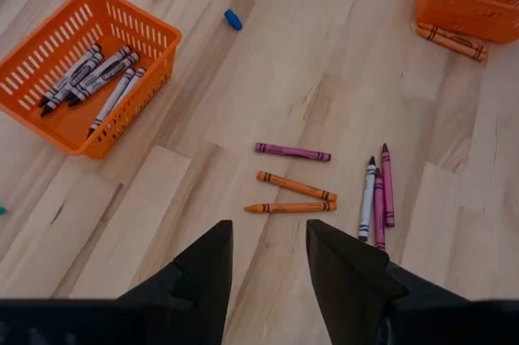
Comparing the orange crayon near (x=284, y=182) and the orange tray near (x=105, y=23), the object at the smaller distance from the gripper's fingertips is the orange crayon.
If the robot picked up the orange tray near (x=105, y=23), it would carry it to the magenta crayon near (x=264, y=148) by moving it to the right in the frame.
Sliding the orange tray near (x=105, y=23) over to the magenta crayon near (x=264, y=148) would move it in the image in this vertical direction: down.
